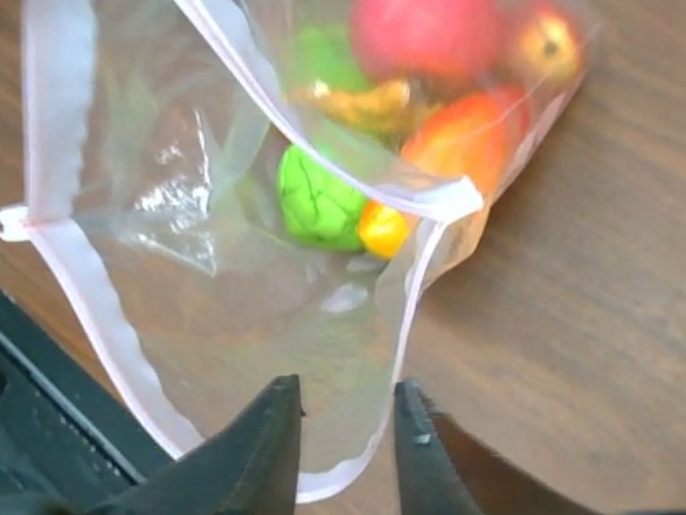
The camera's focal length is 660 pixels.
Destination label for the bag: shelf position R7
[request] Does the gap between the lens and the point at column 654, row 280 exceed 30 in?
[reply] no
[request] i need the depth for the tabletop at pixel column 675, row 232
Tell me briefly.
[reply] Its depth is about 14.4 in.
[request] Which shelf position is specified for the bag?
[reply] Shelf position R7
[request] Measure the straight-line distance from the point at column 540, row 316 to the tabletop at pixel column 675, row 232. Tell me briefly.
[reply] Looks like 3.4 in.
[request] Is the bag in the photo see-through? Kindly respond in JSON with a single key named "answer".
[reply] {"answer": "yes"}
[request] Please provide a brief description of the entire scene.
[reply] A translucent bag with pale edging lies open on a brown wood-grain surface, holding several brightly coloured objects that resemble toy produce. Two dark gripper fingers extend into view from the bottom of the image. A dark green object occupies the lower left corner.
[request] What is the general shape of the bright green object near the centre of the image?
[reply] The bright green object is roughly round.
